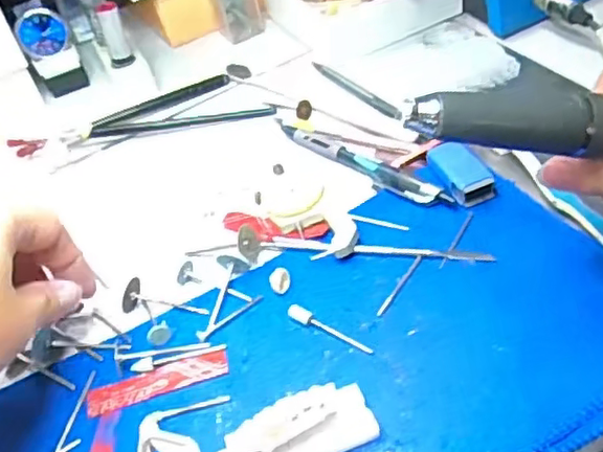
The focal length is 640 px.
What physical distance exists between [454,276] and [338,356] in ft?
0.246

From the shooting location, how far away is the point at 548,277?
320 millimetres

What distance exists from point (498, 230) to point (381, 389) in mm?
114

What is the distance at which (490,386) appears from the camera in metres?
0.288

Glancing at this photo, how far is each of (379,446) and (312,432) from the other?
0.032m

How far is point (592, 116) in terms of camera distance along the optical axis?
0.823ft

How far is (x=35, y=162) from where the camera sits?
46.9 cm

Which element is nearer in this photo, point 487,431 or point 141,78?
point 487,431

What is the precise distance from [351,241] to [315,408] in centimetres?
11.1

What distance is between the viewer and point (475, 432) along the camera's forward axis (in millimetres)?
274

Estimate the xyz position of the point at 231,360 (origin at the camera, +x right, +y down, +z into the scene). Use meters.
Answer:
(-0.035, 0.068, 0.324)

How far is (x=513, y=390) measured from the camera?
28.4 cm

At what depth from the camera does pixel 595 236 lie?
0.328 m

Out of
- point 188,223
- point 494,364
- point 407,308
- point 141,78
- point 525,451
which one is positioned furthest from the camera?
point 141,78

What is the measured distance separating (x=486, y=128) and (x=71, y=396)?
236 millimetres

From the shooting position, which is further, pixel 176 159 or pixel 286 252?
pixel 176 159

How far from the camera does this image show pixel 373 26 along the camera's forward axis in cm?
50.4

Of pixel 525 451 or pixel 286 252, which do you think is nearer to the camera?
pixel 525 451

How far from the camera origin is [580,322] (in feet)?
0.977

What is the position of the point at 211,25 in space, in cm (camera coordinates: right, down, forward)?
(-7.7, -17.4, 56.3)

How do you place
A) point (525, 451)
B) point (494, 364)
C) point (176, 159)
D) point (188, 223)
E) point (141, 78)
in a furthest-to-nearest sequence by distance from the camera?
point (141, 78), point (176, 159), point (188, 223), point (494, 364), point (525, 451)

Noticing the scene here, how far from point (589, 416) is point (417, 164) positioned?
186mm

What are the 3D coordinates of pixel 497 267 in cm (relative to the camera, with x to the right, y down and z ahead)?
(10.3, 2.2, 33.0)
